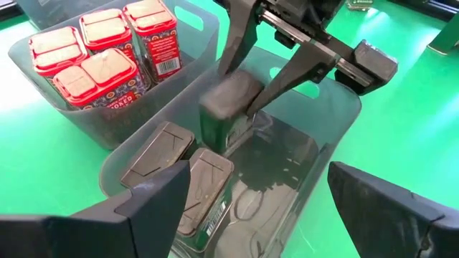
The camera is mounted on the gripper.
In gripper-forward terms, how far away is the red spice box near 99,83 from the tips? Use cm.
Answer: around 10.9 centimetres
Which way, up or down in the wrist camera picture, should the jaws move so they point straight at the red spice box near 99,83?
Answer: up
If you want to line up with the red spice box near 99,83, is it a left or a right move?
Answer: left
